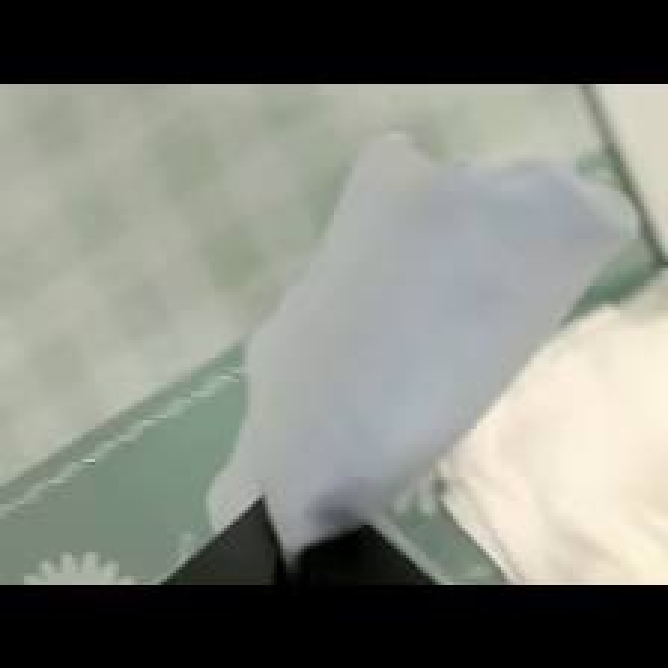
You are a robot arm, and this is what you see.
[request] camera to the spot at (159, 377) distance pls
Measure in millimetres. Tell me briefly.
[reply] The spot at (159, 377) lies at roughly 541 mm from the camera.
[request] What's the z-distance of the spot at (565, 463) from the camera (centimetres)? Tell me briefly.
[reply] Seen from the camera, the spot at (565, 463) lies at a depth of 49.3 cm.
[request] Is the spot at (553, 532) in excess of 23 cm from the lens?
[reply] Yes.
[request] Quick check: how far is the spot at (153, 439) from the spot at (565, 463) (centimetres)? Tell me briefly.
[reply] Straight-line distance, the spot at (153, 439) to the spot at (565, 463): 31.4 cm.
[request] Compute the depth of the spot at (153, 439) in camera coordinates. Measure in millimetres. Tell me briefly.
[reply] From the viewpoint of this photo, the spot at (153, 439) is 552 mm away.
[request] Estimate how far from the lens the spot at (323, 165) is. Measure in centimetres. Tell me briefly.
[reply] In camera coordinates, the spot at (323, 165) has a depth of 49.0 cm.
